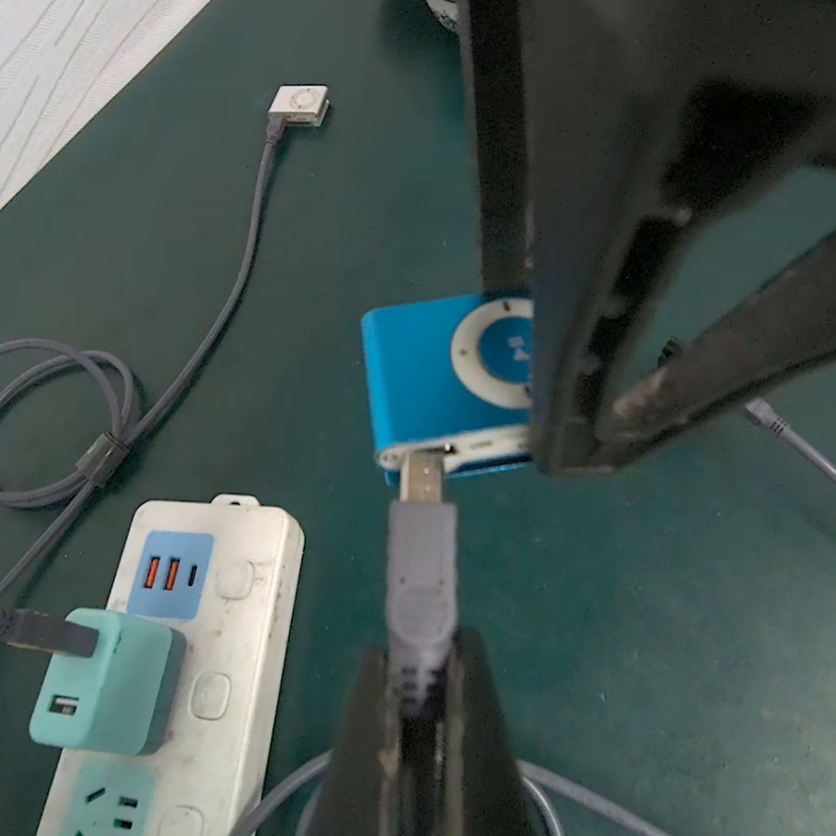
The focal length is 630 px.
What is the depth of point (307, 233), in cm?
41.2
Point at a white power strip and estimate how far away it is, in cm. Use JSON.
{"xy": [136, 819], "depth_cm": 23.0}
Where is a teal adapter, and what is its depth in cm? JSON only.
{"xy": [105, 694], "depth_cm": 21.3}
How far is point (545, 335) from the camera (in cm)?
8.2
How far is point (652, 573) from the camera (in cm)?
26.7
